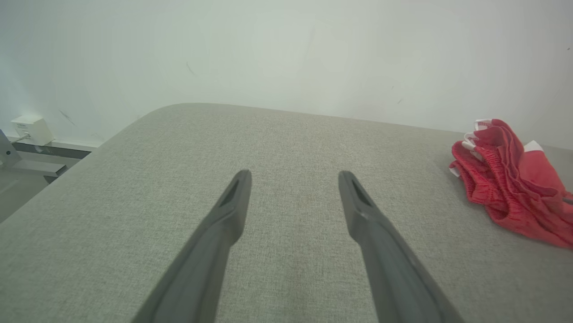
Q1. Check the photo: how much farther is the surface at (x=108, y=73) than the surface at (x=124, y=16)?
(A) 5.5 cm
(B) 7.8 cm
(C) 3.8 cm
A1. B

Q2. Check the photo: how much farther is the surface at (x=331, y=149) than the surface at (x=142, y=171)?
(A) 8.6 cm
(B) 5.6 cm
A2. B

Q3. Check the photo: how much farther is the surface at (x=292, y=158) than the surface at (x=150, y=225)?
(A) 8.9 cm
(B) 4.4 cm
(C) 2.1 cm
(D) 1.0 cm
A3. A

Q4. What's the camera's distance to the surface at (x=407, y=37)?
(A) 50.4 cm
(B) 25.2 cm
(C) 101.1 cm
A4. A

Q5. Give me the direct distance from the surface at (x=124, y=16) to the surface at (x=331, y=149).
(A) 15.8 cm
(B) 31.2 cm
(C) 61.4 cm
A5. C

